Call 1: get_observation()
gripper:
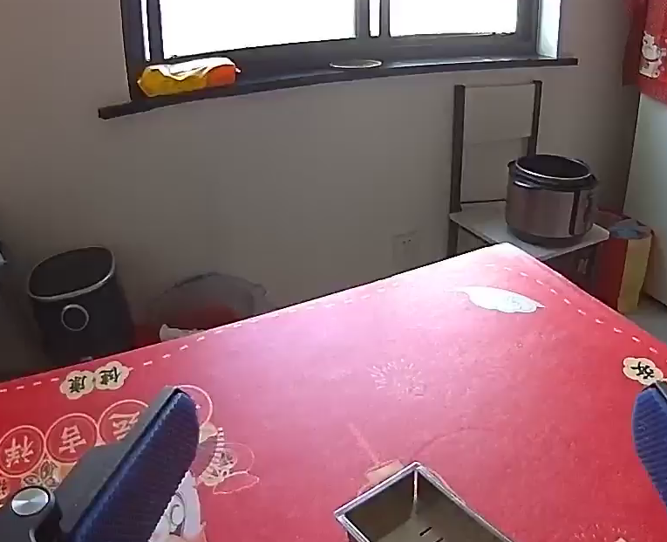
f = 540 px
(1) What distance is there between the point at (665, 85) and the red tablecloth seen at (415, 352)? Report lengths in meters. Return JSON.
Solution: {"value_m": 1.58}
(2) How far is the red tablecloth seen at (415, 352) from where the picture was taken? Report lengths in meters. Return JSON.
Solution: {"value_m": 0.68}
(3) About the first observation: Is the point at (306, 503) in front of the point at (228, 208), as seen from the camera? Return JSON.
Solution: {"value": true}
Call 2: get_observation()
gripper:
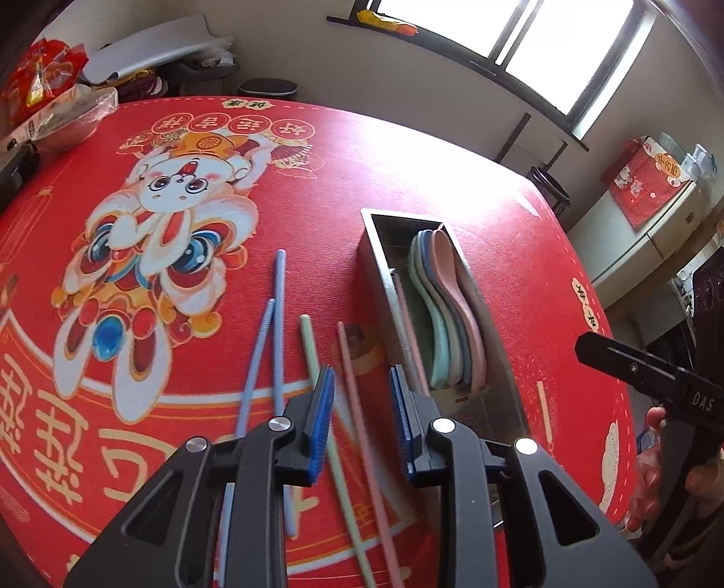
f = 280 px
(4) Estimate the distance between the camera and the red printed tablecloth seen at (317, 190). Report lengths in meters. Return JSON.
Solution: {"value_m": 0.30}
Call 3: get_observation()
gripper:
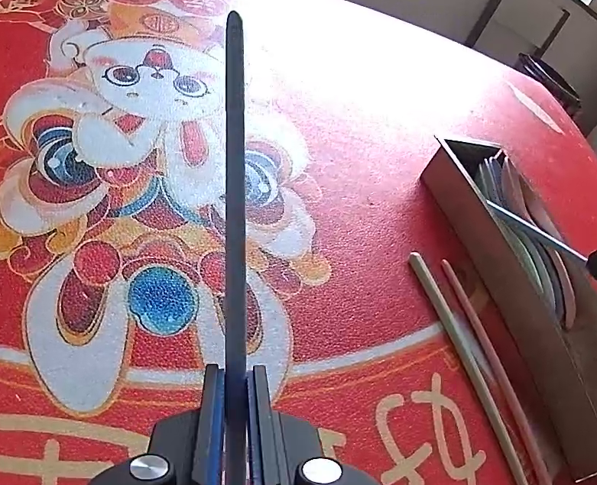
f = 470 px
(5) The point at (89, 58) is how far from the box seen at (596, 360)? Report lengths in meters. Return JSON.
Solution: {"value_m": 0.47}
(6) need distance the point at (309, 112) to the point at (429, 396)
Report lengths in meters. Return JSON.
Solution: {"value_m": 0.24}
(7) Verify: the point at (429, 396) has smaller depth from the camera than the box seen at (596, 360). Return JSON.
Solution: {"value": true}
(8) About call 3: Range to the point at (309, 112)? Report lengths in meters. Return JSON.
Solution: {"value_m": 0.38}
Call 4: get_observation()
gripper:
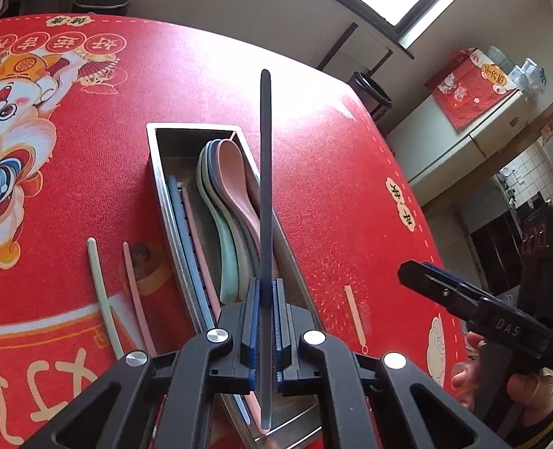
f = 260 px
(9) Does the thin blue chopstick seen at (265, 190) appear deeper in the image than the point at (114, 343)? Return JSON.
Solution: {"value": false}
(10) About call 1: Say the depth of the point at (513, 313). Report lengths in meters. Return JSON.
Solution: {"value_m": 0.73}
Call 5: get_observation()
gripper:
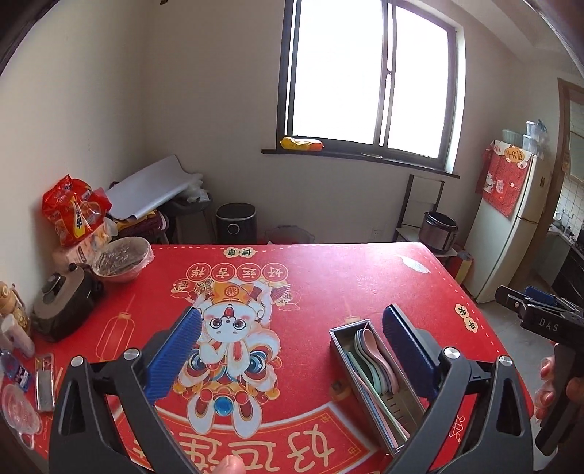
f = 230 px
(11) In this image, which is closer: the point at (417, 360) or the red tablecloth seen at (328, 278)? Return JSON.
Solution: {"value": "point at (417, 360)"}
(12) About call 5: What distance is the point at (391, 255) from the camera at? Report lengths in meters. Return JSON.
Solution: {"value_m": 0.73}
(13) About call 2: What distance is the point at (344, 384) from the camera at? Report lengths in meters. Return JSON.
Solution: {"value_m": 0.20}
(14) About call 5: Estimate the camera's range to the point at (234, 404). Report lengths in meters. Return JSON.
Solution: {"value_m": 0.30}
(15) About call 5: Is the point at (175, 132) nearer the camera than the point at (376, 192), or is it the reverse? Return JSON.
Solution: {"value": "point at (175, 132)"}
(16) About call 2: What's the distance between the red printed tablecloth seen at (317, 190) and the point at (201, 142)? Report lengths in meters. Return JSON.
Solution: {"value_m": 0.20}
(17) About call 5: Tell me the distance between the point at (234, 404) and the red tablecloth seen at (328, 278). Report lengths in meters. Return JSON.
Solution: {"value_m": 0.41}
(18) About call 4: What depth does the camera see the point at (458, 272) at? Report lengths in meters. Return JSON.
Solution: {"value_m": 2.21}
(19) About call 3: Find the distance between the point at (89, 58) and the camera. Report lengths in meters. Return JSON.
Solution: {"value_m": 0.32}
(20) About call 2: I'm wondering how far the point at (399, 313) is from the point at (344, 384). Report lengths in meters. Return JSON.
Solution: {"value_m": 0.07}
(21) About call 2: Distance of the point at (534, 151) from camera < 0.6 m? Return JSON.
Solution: {"value": false}
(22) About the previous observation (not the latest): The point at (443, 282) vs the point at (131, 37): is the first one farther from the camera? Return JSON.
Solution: {"value": false}
